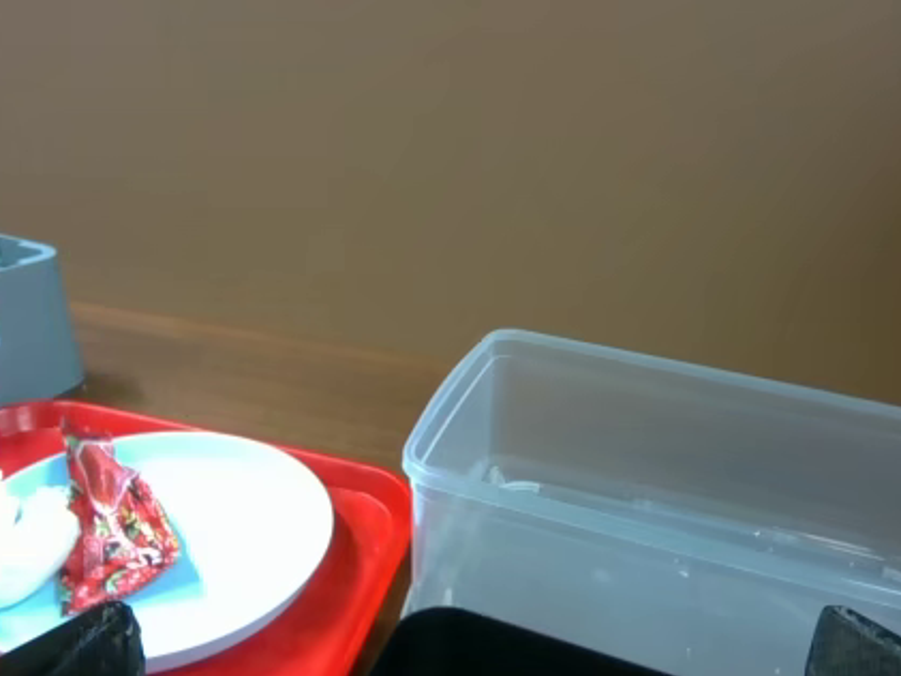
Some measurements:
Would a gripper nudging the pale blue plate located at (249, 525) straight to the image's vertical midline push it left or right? right
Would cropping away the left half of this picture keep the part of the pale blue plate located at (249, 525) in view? no
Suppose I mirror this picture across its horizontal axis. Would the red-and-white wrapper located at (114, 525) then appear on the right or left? left
